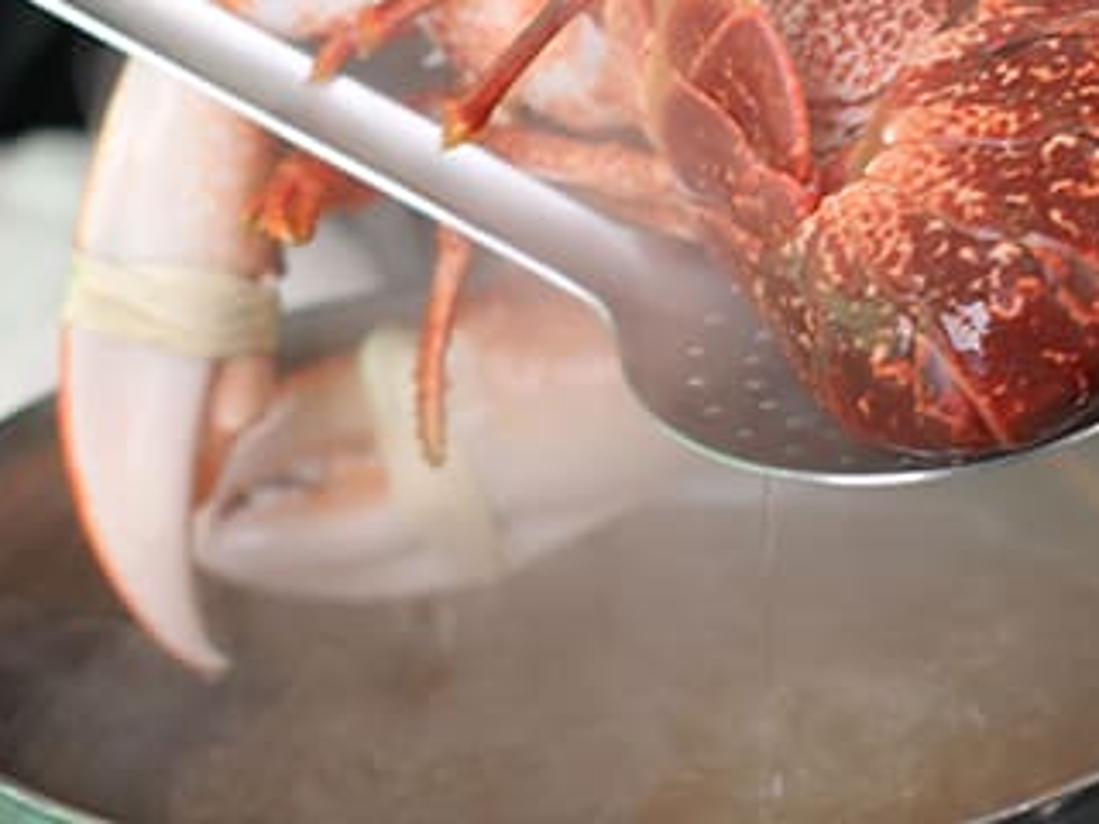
What's the distance from my viewpoint to the lobster claw located at (413, 509)?
80.8 cm
how wide is the lobster claw located at (413, 509), more than 3.3 cm?
Yes
